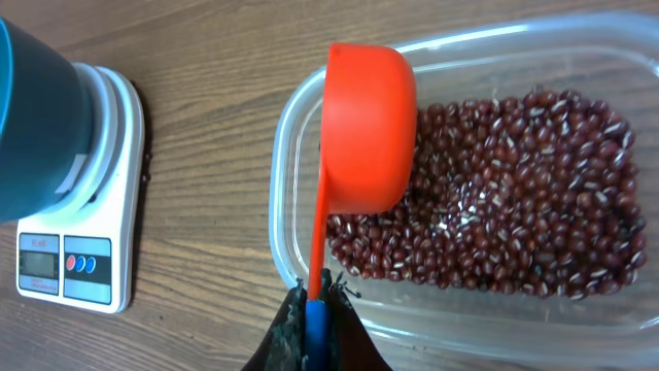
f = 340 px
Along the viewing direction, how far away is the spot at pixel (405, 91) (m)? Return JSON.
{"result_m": 0.103}
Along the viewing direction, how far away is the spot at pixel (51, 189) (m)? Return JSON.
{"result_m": 0.253}
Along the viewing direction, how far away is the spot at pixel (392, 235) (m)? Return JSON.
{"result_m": 0.172}
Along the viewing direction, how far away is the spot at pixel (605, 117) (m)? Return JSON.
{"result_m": 0.137}
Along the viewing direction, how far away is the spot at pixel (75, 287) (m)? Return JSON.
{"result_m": 0.291}
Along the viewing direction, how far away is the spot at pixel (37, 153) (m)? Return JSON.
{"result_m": 0.227}
